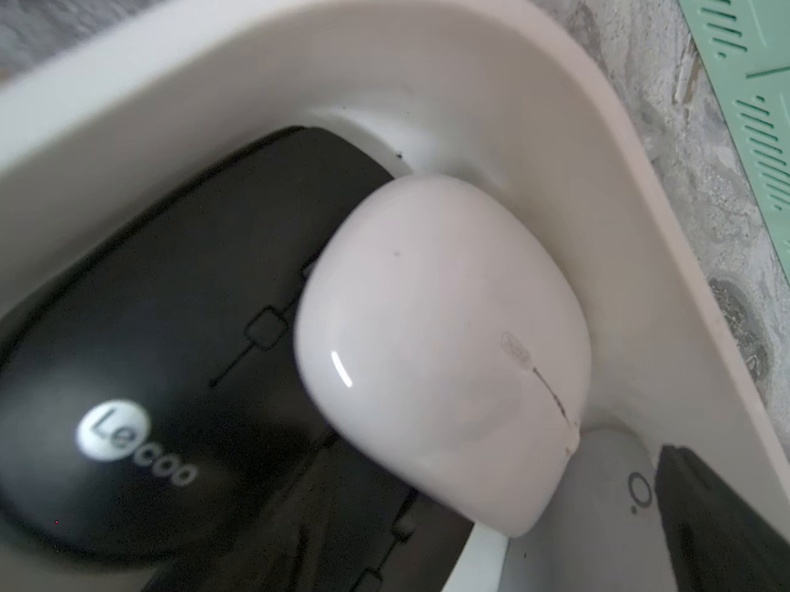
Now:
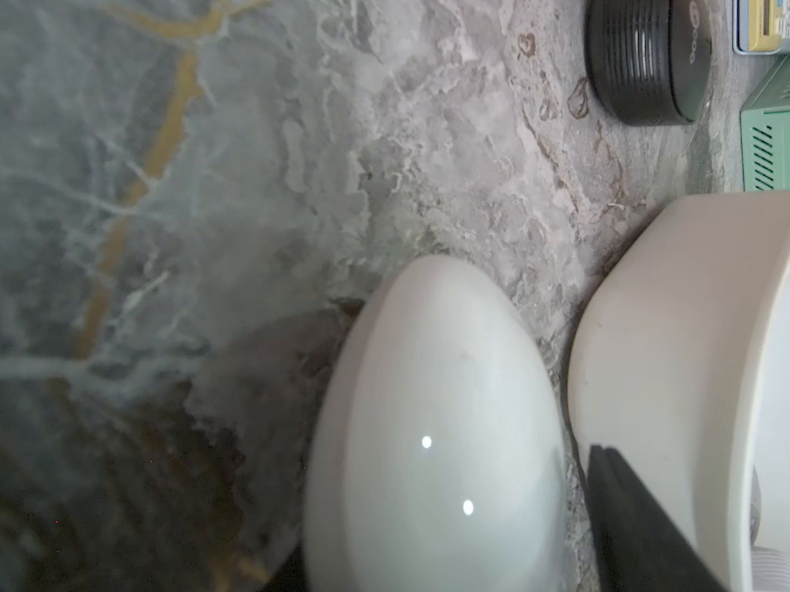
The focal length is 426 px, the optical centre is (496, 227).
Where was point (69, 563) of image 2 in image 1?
out of view
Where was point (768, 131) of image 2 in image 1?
out of view
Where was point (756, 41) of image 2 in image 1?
out of view
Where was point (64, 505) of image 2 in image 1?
out of view
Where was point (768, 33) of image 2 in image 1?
out of view
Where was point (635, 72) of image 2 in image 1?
out of view
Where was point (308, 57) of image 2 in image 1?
out of view
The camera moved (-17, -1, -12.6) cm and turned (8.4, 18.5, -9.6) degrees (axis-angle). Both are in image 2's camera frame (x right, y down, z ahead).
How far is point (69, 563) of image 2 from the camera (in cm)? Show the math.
In image 1: out of view, so can't triangulate
Depth ≈ 6.5 cm
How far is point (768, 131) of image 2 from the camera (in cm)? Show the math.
In image 1: out of view, so can't triangulate
Depth ≈ 31.6 cm
